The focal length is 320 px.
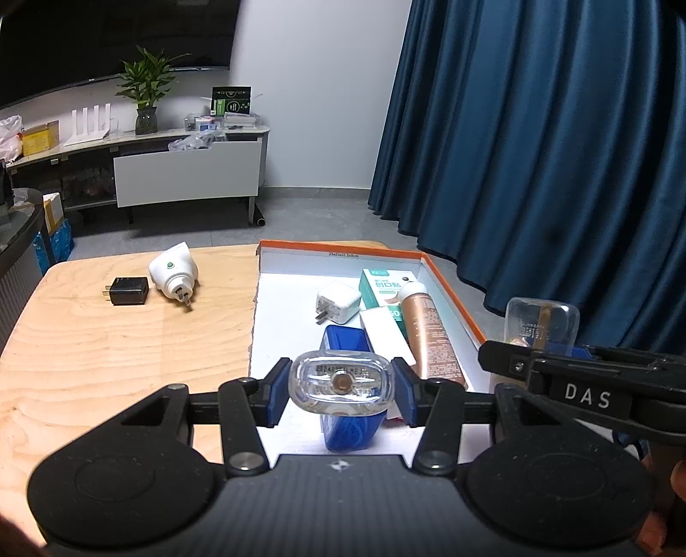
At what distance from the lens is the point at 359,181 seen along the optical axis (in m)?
1.861

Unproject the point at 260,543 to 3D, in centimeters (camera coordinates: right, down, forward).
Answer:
(-1.3, 4.0, 3.7)

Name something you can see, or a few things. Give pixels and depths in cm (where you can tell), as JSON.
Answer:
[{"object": "wooden tabletop", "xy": [107, 356], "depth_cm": 24.6}, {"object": "orange-rimmed white cardboard box", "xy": [343, 249], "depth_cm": 40.8}, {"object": "small clear glass refill bottle", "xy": [340, 384]}, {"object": "blue open container", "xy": [346, 343]}, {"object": "black adapter", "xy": [127, 290], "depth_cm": 30.7}, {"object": "teal-and-white carton", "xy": [386, 288], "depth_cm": 36.5}]

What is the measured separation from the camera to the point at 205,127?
110.7cm

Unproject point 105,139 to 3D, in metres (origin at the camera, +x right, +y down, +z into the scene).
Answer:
(-1.033, -0.664, 0.970)

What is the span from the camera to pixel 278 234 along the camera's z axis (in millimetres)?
1374

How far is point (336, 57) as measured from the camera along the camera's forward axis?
132.8 cm

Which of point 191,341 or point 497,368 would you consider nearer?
point 497,368

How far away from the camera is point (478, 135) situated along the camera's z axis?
110.6cm

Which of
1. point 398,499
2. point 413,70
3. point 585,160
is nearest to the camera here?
point 398,499

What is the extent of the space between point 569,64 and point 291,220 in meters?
1.386

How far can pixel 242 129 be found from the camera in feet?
3.920

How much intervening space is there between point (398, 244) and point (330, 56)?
3.476 ft

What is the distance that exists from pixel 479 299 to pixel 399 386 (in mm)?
1195

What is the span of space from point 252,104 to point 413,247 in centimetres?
109.5

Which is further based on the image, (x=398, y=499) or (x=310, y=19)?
(x=310, y=19)

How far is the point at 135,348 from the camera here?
0.265 meters

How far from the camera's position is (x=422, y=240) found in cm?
145.6
